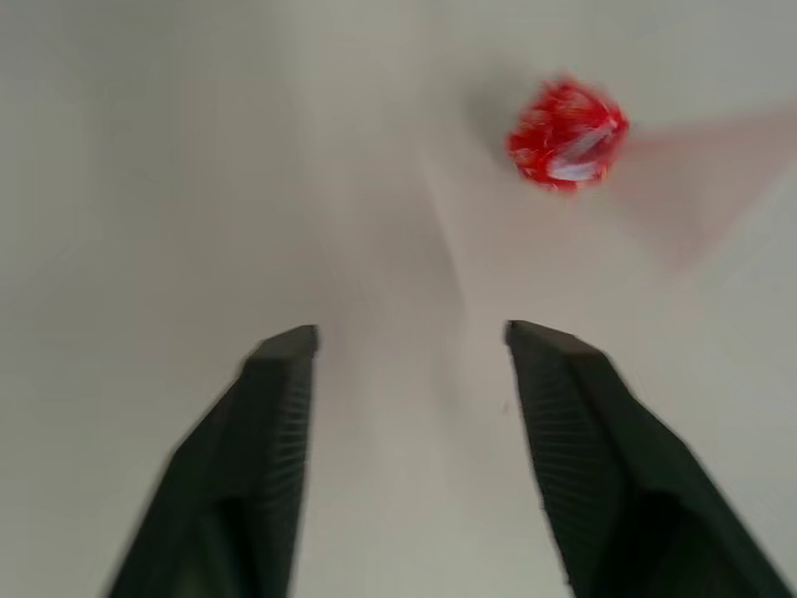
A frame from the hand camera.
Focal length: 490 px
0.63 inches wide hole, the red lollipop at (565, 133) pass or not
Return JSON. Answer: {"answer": false}
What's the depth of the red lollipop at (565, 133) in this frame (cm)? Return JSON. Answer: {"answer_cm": 13.0}
